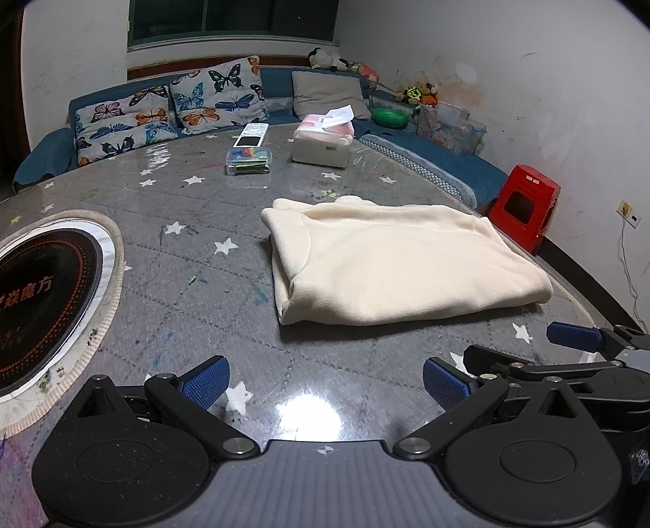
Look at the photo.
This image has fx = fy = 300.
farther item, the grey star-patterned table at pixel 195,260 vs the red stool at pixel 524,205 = red stool
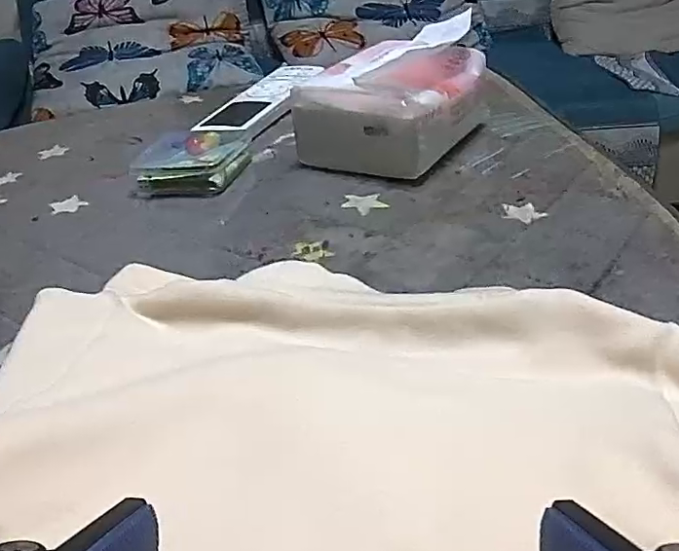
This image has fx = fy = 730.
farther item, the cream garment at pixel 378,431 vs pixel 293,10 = pixel 293,10
